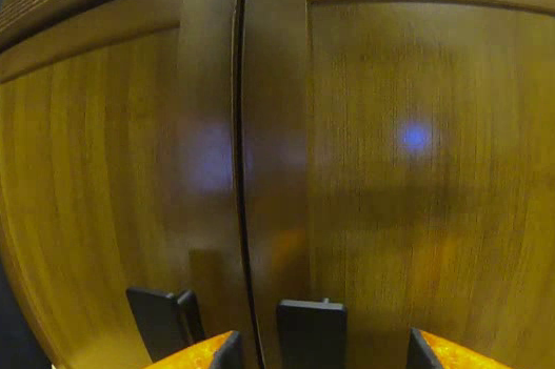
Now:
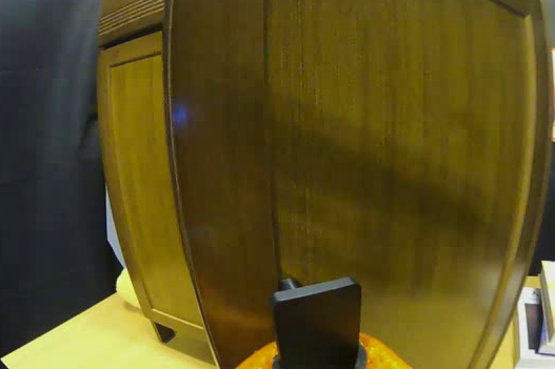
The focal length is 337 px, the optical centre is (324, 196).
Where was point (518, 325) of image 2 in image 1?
hidden
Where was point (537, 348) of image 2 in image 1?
hidden
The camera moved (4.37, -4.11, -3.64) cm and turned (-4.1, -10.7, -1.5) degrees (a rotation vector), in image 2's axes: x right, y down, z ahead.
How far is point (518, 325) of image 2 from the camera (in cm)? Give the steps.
In image 1: hidden, so can't triangulate
Estimated depth ~ 55.7 cm
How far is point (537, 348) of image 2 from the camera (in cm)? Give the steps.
In image 1: hidden, so can't triangulate
Estimated depth ~ 45.9 cm
